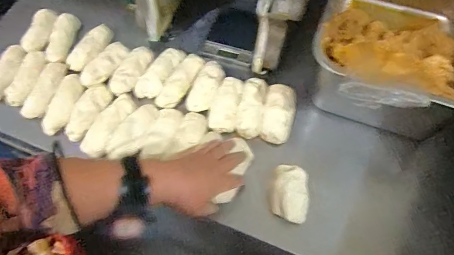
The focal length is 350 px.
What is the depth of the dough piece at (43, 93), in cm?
64.3
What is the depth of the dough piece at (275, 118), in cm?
61.8
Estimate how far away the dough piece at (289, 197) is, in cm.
54.4
